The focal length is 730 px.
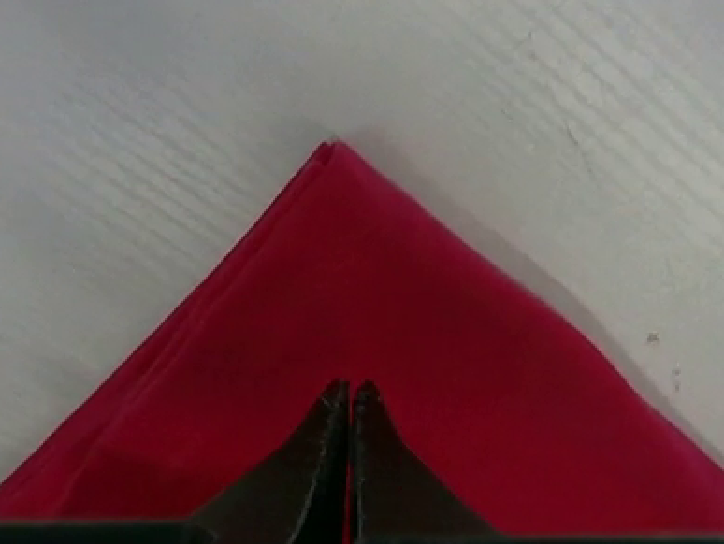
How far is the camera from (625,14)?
0.147 metres

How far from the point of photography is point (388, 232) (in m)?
0.161

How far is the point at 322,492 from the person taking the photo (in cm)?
9.1

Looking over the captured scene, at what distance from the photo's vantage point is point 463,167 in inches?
6.20

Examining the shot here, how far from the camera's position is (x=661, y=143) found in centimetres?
15.3

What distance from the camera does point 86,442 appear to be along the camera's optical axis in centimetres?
18.0

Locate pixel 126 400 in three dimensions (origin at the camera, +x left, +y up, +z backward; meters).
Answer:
(0.057, -0.031, -0.176)

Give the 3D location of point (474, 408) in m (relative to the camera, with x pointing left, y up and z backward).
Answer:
(-0.027, -0.032, -0.171)

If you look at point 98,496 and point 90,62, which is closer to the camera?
point 90,62

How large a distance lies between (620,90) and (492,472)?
0.092 meters

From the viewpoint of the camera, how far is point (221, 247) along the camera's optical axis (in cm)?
16.6

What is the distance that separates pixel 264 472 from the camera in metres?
0.097

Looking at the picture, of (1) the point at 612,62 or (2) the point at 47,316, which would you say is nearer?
(1) the point at 612,62

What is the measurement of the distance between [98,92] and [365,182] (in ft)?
0.195

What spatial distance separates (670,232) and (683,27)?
0.043 metres

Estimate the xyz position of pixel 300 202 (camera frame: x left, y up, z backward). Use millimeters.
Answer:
(13, 15, -160)

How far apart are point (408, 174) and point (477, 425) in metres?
0.062

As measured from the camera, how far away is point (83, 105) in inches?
6.23

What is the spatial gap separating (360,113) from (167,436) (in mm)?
90

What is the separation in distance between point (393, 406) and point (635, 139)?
8.0 cm
